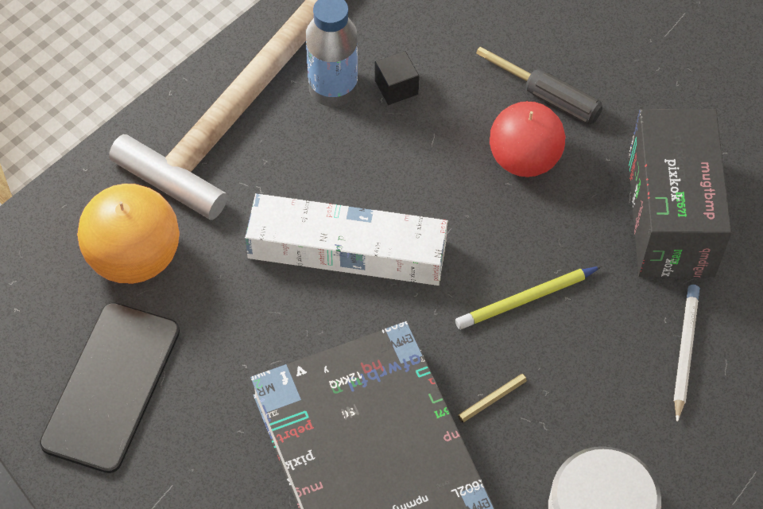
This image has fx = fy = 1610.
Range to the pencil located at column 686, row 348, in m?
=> Around 1.34 m
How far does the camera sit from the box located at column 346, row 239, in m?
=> Around 1.36 m
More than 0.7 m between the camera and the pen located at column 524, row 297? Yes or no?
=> Yes
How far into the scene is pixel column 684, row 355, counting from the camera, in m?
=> Around 1.33 m
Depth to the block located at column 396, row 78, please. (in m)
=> Around 1.45 m
